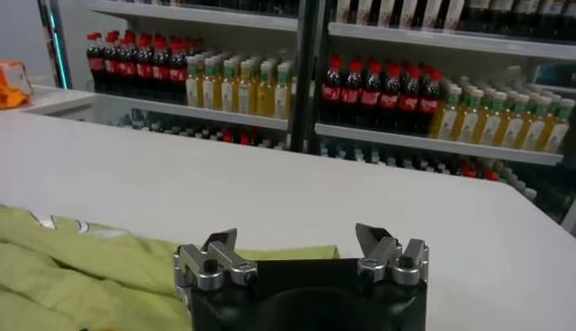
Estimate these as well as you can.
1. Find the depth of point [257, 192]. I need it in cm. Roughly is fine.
51 centimeters.
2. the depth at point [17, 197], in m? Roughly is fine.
0.43 meters.
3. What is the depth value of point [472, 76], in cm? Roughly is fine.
130 centimeters.
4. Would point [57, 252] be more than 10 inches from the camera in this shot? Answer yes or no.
Yes.
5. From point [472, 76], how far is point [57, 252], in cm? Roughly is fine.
152 centimeters.
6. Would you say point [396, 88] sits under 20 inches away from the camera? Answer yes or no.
No.
